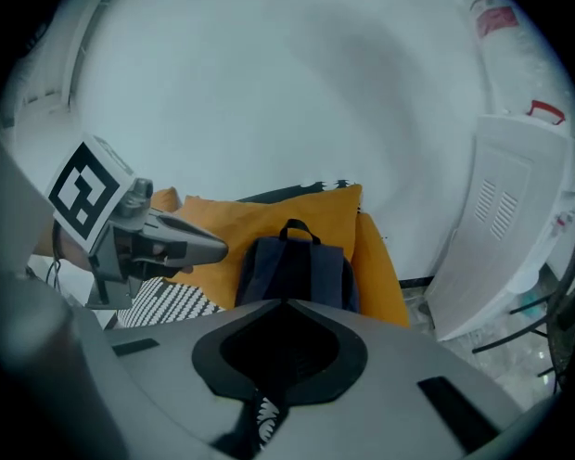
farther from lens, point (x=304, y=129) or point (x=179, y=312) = Point (x=179, y=312).
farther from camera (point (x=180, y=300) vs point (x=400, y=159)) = Point (x=180, y=300).
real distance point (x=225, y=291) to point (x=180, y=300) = 399 mm.
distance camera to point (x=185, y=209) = 385 mm.
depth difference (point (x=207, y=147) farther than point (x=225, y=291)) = 62 mm.
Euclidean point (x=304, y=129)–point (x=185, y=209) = 431 mm.
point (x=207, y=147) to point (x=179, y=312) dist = 678 mm.
